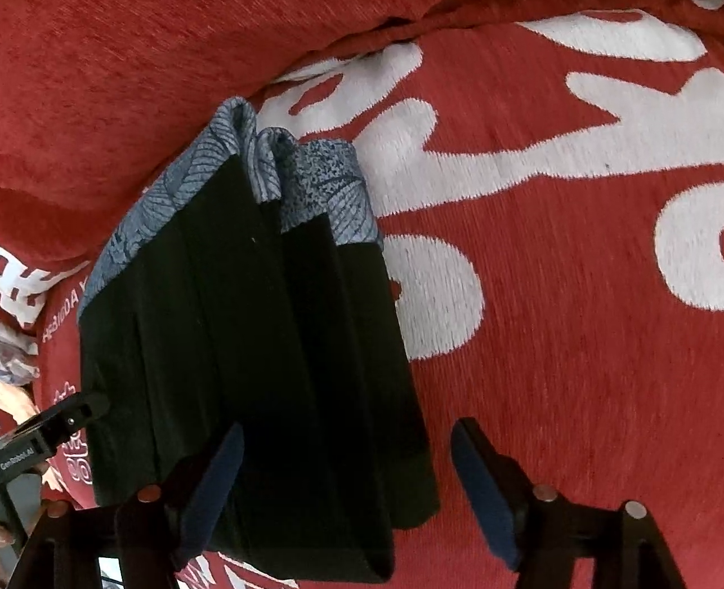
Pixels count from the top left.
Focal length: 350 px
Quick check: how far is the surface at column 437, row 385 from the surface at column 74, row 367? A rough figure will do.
~54cm
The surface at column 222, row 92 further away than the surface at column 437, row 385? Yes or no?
Yes
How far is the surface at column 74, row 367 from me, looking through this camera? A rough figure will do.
Roughly 40cm from the viewpoint.
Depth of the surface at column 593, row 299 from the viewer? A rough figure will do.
It's roughly 12cm from the lens.
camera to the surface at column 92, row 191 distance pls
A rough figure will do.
Looks like 25cm.
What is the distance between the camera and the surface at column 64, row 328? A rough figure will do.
Roughly 43cm from the viewpoint.
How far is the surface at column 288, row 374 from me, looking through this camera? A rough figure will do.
Roughly 12cm from the viewpoint.
